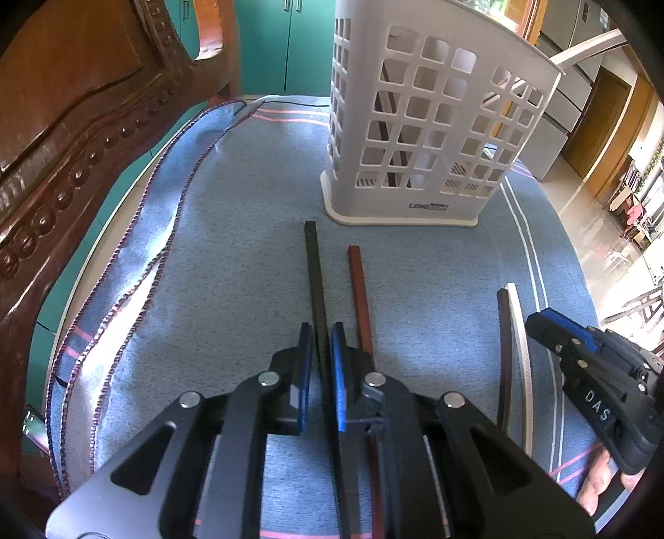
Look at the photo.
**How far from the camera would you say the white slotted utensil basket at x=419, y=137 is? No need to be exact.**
121 millimeters

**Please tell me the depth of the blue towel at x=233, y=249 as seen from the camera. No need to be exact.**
146 millimeters

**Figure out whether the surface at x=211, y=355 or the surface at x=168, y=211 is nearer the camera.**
the surface at x=211, y=355

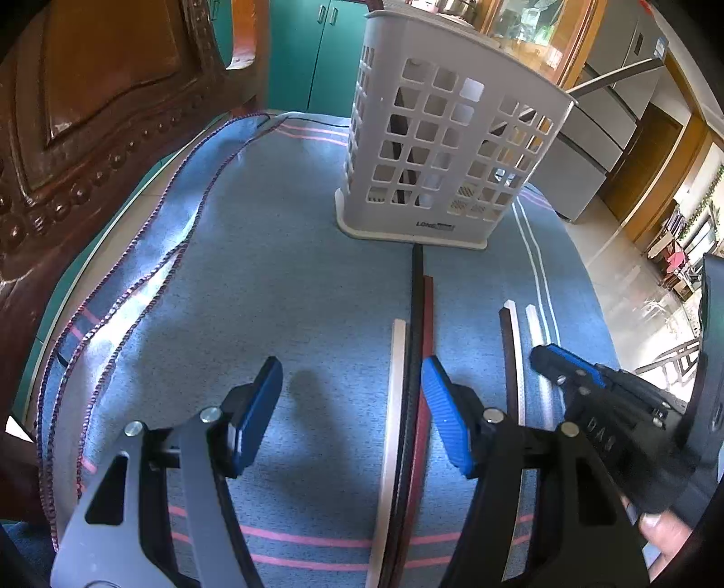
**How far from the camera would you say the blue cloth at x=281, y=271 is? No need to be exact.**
167 millimeters

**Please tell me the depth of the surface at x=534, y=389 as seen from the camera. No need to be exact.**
149 millimeters

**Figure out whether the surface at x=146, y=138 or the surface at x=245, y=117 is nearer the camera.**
the surface at x=146, y=138

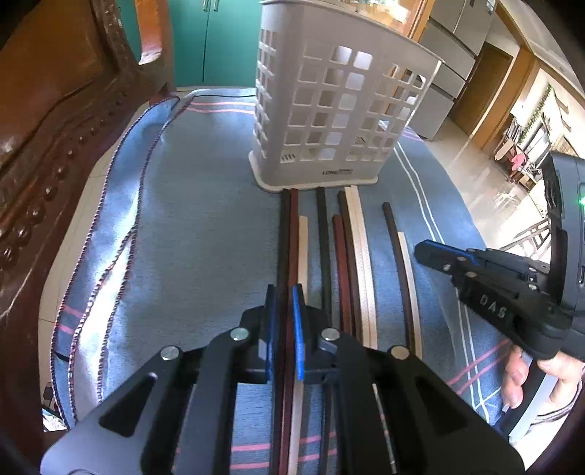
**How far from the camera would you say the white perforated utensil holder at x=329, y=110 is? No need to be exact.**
139 millimeters

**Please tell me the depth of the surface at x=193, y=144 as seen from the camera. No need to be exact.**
196 millimeters

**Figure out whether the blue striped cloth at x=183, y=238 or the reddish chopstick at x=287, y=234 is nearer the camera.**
the blue striped cloth

